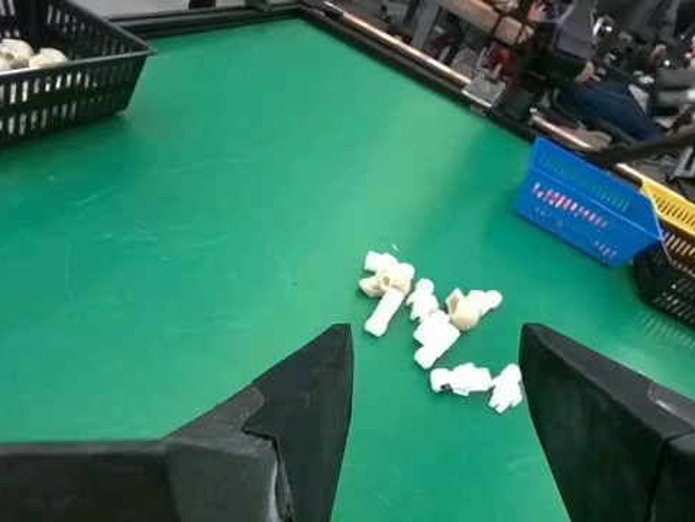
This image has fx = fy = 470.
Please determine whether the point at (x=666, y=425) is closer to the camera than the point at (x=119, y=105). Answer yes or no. yes
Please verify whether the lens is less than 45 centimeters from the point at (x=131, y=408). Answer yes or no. yes
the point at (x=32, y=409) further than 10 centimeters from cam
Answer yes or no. yes
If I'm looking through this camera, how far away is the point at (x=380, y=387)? It's roughly 26.1 centimeters from the lens.
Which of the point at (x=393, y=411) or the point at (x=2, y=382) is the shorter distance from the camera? The point at (x=2, y=382).
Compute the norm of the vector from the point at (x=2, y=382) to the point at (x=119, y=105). That's roughly 24.3 centimeters.
